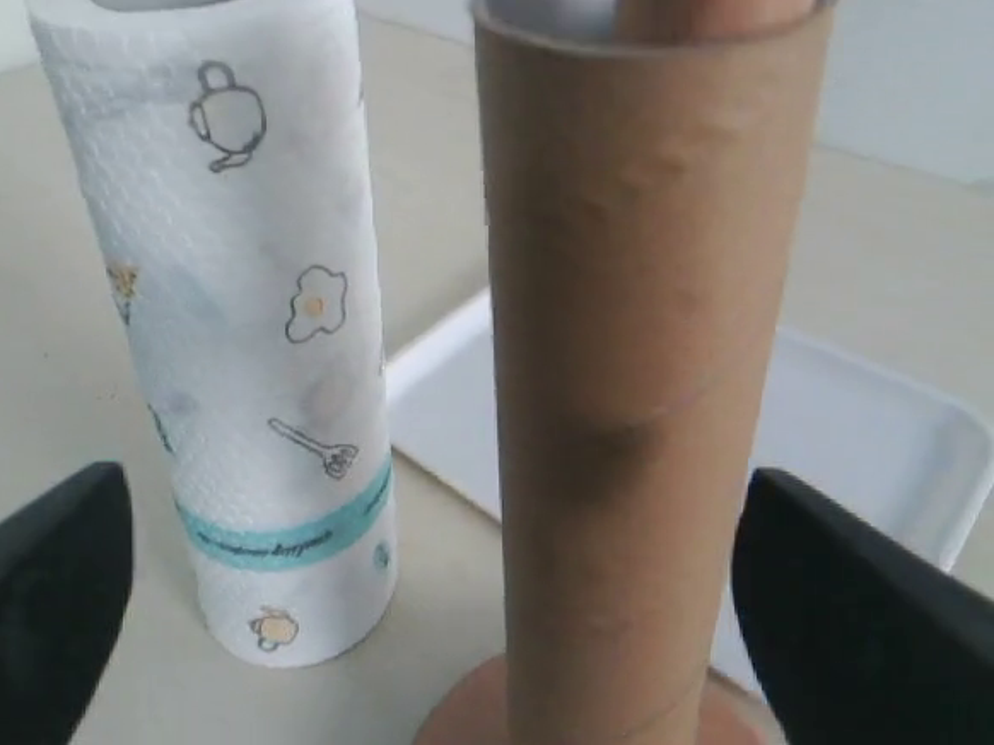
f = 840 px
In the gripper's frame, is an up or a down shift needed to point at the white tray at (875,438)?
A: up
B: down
B
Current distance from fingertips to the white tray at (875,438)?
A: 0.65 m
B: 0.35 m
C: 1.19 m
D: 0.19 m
B
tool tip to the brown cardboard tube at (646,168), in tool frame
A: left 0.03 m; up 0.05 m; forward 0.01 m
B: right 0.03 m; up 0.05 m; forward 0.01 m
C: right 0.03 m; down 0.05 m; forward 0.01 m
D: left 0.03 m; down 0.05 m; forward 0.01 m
B
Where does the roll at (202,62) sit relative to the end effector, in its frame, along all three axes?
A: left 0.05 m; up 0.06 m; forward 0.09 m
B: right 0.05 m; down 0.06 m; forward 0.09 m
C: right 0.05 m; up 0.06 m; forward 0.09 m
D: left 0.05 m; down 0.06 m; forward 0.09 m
A
